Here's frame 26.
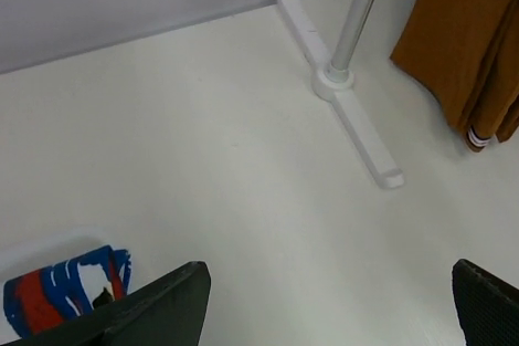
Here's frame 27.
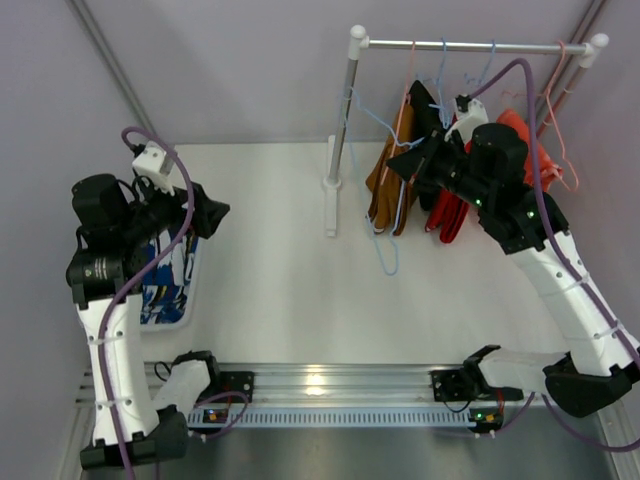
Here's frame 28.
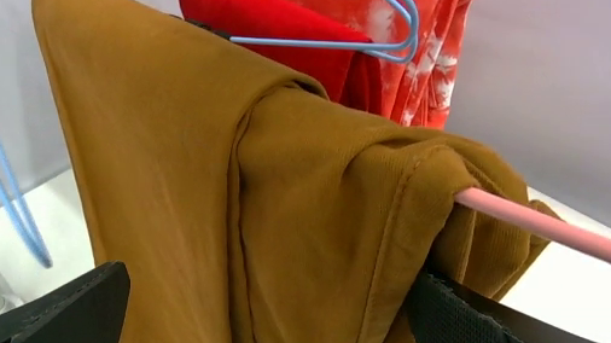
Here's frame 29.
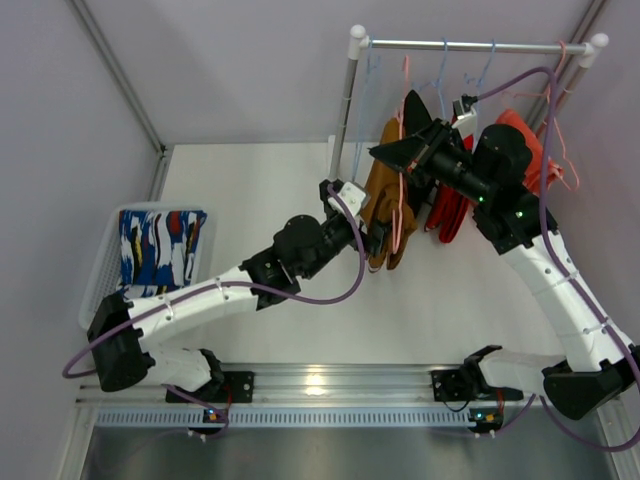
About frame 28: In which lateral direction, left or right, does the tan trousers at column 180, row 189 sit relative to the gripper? Left
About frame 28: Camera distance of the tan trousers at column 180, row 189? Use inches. 6.8 inches
